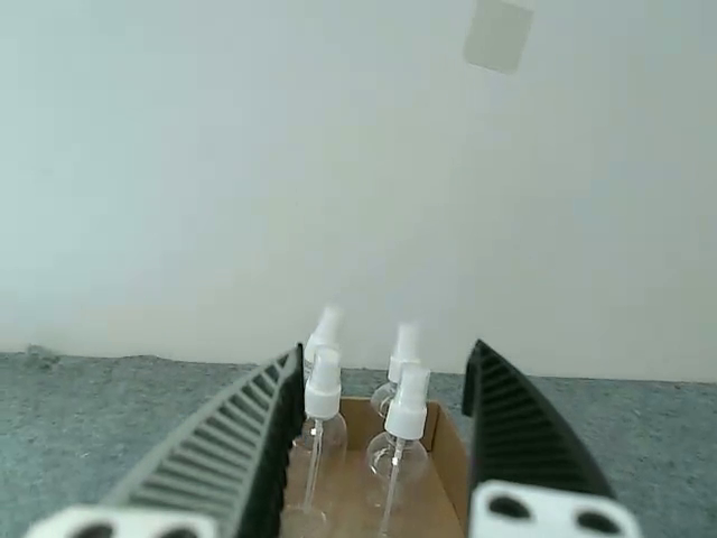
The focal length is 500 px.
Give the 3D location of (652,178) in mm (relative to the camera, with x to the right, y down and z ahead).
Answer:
(301, -98, 517)

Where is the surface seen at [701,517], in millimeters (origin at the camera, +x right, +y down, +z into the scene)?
(257, 180, 373)

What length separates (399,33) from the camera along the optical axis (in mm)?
444

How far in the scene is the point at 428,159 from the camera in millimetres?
492

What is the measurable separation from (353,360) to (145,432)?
0.236 m

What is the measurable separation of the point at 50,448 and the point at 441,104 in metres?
0.434

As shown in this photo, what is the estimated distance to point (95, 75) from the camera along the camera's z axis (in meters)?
0.441

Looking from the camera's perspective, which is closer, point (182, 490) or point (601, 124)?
point (182, 490)

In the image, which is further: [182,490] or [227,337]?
[227,337]

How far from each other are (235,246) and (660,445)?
433 millimetres

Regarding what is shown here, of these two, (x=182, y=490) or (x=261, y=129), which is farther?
(x=261, y=129)

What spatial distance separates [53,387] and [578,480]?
0.479 metres

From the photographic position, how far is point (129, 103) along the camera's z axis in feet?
1.488

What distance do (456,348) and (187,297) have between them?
306mm

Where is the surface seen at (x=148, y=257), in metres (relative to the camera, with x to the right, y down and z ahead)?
(-0.210, -0.018, 0.509)

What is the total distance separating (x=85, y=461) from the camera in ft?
1.229

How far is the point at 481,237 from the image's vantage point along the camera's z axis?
20.91 inches

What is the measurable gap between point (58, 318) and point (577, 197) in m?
0.547

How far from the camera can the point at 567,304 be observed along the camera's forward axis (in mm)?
569

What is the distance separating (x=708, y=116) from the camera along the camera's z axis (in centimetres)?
50.0

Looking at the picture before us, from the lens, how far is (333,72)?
1.492 feet
